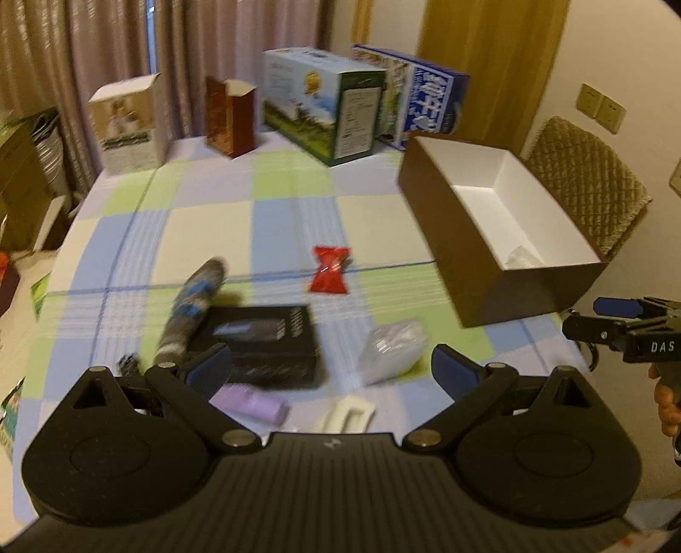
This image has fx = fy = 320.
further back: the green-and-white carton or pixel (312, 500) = green-and-white carton
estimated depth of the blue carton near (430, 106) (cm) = 58.1
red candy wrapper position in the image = (327, 270)
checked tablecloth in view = Y
